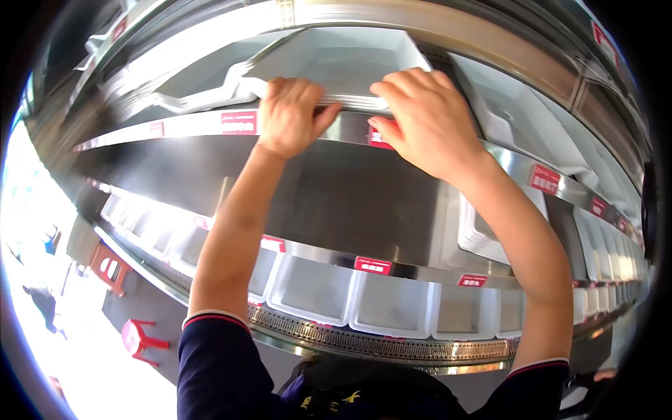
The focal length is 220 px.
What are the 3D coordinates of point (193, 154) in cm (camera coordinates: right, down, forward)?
(-168.9, -69.3, 220.3)

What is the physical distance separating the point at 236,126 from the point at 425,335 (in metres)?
0.790

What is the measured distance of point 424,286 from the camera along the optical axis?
28.51 inches

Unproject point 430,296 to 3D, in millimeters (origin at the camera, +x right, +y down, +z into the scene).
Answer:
(355, 302, 664)

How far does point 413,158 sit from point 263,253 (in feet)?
2.324

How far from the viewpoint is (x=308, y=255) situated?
1.696 feet

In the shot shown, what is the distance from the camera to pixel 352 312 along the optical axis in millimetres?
643

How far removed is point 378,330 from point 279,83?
0.726m

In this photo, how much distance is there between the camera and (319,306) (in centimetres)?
76.6

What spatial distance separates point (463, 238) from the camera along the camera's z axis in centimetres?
41.0

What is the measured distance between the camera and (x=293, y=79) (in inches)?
9.54

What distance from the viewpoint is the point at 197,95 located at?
31.0 cm

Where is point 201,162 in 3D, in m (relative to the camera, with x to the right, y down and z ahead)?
(-1.662, -0.620, 2.366)

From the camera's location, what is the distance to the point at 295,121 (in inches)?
9.93

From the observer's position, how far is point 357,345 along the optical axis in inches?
26.53

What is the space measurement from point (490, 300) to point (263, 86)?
3.094 ft
